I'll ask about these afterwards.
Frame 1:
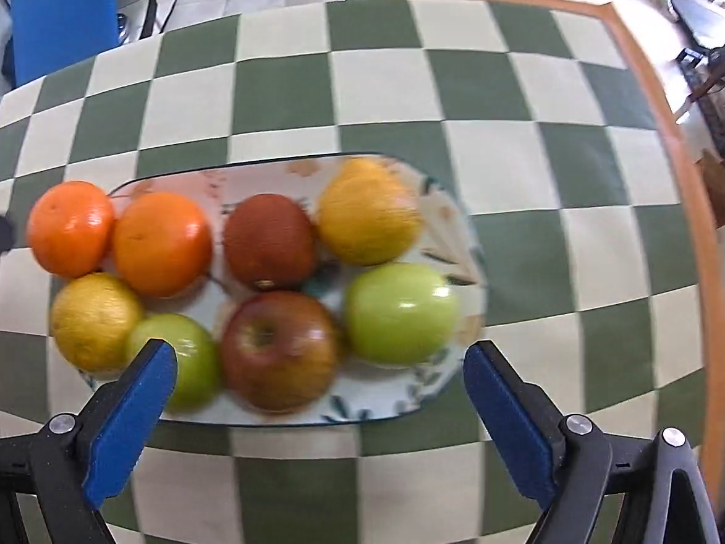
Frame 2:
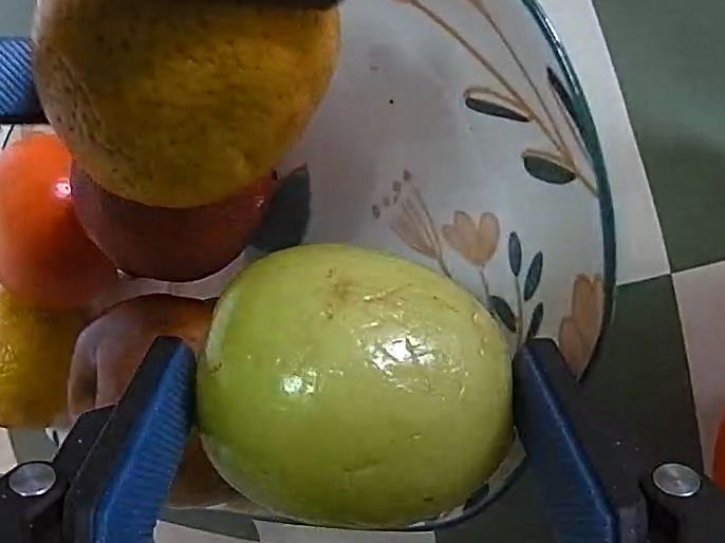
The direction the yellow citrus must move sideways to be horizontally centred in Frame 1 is right.
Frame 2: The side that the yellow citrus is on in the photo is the left.
